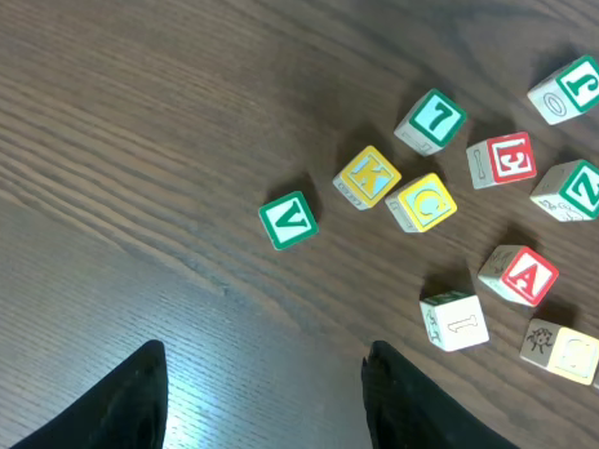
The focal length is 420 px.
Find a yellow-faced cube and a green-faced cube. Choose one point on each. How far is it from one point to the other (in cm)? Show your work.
Yellow-faced cube: pixel (367, 178), depth ≈ 27.1 cm
Green-faced cube: pixel (287, 216), depth ≈ 26.9 cm
Offset in the image plane ≈ 5.7 cm
Depth offset = 27.1 − 26.9 = 0.2 cm
Total distance = √(offset in the image plane² + depth offset²) = √(5.7² + 0.2²) = 5.7 cm
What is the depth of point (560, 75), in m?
0.277
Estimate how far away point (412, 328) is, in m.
0.297
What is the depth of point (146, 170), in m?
0.301
